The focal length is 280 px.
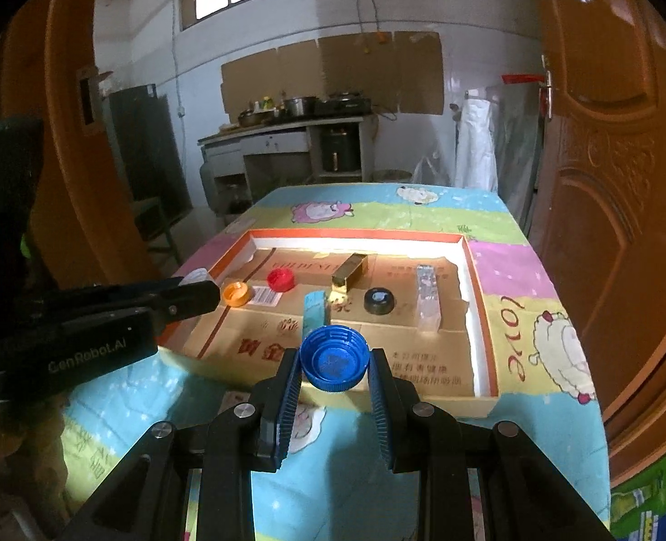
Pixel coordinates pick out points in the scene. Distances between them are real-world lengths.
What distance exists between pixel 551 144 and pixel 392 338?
0.981m

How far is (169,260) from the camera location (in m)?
1.598

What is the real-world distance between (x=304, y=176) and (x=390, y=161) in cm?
65.5

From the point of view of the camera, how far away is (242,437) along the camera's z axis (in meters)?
0.063

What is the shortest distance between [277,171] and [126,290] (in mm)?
1972

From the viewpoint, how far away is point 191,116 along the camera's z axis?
219.3 centimetres

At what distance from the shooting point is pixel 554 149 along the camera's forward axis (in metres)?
0.664

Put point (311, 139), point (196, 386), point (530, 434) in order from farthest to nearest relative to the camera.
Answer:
point (311, 139) → point (196, 386) → point (530, 434)

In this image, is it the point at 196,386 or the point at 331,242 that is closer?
the point at 196,386

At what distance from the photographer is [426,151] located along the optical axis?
6.156 ft

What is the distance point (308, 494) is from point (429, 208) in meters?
0.471

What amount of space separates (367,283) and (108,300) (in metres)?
0.250

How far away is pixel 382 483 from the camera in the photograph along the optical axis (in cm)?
14.0

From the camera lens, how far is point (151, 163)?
85.15 inches

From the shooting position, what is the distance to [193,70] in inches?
75.12

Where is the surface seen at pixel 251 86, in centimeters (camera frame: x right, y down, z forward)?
(-68.4, -155.0, 192.2)

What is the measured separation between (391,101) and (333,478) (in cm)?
215.3

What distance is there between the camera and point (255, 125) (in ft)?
5.438

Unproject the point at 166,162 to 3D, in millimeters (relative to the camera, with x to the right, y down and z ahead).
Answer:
(-1682, -1112, 2341)

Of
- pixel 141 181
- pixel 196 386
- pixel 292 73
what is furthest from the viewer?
pixel 141 181

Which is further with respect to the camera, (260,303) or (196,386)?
(260,303)

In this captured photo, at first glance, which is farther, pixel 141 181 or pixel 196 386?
pixel 141 181

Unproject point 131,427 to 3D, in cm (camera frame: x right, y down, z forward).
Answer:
(-18.5, 13.9, 17.6)
